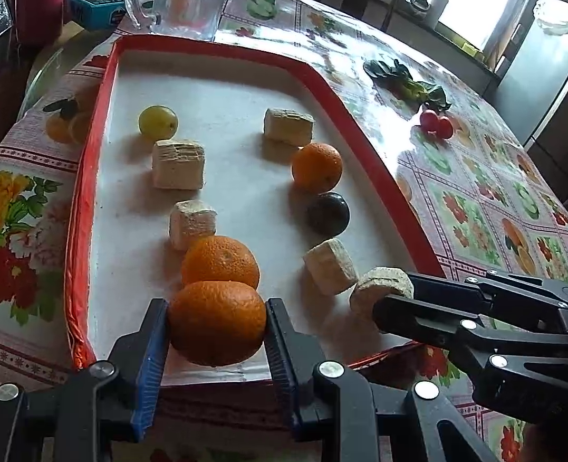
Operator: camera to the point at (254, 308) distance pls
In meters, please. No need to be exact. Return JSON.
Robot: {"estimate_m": 0.11}
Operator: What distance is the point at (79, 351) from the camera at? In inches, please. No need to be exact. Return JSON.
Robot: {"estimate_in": 3}
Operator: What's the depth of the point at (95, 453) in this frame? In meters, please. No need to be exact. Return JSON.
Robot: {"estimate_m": 0.04}
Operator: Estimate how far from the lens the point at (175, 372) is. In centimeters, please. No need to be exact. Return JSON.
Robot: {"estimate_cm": 12}
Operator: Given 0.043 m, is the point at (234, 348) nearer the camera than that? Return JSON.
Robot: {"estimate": false}
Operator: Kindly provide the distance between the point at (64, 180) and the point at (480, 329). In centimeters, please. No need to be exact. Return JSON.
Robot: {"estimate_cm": 23}
